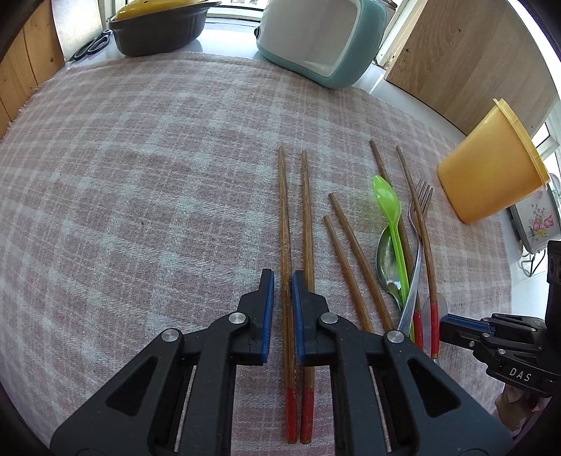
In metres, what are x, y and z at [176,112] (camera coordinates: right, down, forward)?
(-0.097, -0.101, 0.165)

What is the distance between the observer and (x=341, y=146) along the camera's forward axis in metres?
0.194

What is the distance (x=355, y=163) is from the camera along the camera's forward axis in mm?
189

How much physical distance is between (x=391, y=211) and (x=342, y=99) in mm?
167

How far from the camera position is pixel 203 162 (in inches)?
5.94

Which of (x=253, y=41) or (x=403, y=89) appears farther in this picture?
(x=403, y=89)

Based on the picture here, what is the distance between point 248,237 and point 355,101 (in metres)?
0.228

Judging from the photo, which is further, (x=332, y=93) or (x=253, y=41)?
(x=253, y=41)

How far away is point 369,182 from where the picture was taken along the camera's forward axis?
0.184 metres

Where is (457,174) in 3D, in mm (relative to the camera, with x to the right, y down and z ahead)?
(214, -58, 194)

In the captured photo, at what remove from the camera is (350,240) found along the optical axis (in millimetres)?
153

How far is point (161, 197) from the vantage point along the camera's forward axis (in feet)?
0.436

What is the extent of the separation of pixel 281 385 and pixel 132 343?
9.5 centimetres

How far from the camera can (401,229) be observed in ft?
0.556

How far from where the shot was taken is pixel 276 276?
132mm

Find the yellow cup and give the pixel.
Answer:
(491, 175)

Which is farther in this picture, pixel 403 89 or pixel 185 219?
pixel 403 89

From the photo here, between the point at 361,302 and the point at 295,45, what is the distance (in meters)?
0.277

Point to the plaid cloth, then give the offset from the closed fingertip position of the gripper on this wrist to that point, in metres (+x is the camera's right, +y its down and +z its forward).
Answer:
(140, 196), offset (-0.099, -0.052, -0.002)
